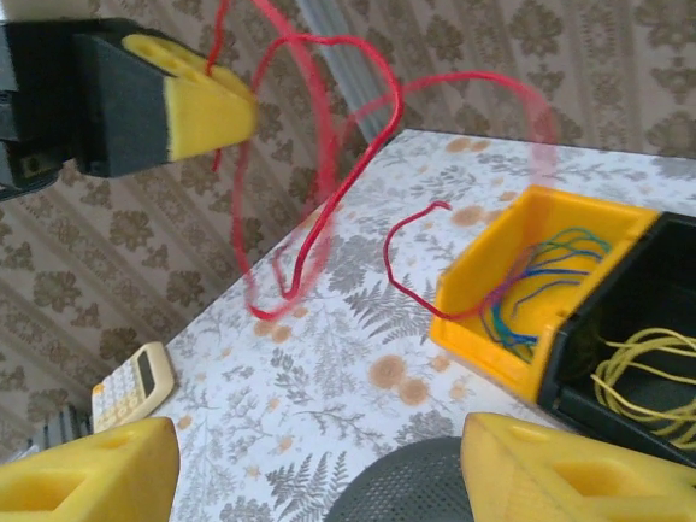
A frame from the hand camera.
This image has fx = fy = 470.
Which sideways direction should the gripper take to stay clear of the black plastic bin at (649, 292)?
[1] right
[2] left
[2] left
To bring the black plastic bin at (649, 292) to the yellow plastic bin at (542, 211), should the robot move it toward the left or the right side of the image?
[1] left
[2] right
[1] left
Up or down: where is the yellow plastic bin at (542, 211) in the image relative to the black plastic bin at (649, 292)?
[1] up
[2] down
[1] up
